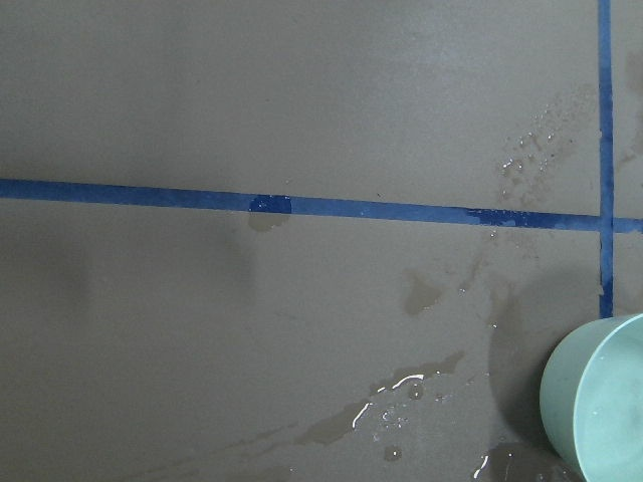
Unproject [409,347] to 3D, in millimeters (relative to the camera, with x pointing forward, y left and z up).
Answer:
(273, -51, -61)

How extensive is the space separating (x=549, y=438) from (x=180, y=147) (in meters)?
0.276

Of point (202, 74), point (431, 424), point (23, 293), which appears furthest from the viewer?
point (431, 424)

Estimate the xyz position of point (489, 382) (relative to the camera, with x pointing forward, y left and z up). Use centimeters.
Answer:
(28.3, -10.2, -8.4)

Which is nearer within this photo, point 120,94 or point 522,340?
point 120,94

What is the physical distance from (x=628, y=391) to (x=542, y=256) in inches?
3.89

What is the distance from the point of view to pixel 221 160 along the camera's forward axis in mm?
255

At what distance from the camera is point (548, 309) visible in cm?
29.3

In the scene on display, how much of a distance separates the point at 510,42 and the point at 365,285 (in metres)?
0.180

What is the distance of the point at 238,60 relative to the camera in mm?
258

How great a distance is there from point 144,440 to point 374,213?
17.4 cm

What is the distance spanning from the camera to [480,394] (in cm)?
28.2

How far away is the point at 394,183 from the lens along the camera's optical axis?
0.275m

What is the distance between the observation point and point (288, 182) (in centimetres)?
26.2

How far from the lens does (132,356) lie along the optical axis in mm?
242

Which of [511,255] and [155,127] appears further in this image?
[511,255]

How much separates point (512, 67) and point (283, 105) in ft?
0.487

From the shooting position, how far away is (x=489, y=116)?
0.289 meters

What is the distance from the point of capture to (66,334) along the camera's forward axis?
0.774 feet

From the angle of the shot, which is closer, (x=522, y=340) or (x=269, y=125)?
(x=269, y=125)

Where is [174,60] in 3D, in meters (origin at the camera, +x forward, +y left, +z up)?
(0.251, 0.079, 0.098)

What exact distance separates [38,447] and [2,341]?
0.182 feet

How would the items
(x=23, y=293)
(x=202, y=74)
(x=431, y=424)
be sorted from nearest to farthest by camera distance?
(x=23, y=293)
(x=202, y=74)
(x=431, y=424)
